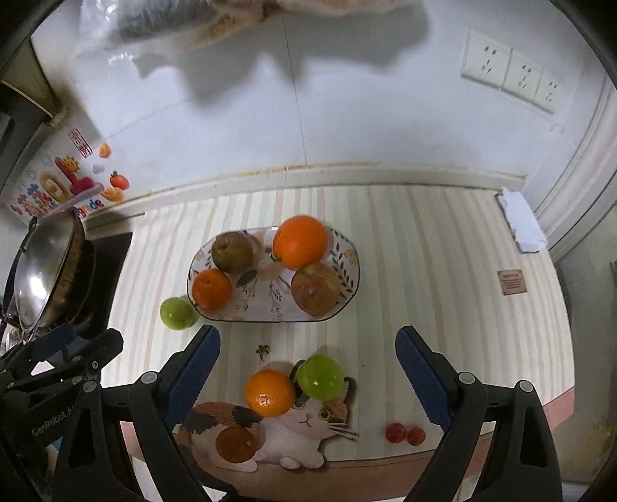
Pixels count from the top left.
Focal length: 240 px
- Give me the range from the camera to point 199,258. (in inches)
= 15.3
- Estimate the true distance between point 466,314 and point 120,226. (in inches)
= 31.7
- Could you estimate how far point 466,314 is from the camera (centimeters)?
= 31.4
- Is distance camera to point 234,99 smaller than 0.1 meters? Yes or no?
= no
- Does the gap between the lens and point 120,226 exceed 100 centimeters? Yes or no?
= no
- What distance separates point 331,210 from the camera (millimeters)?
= 434
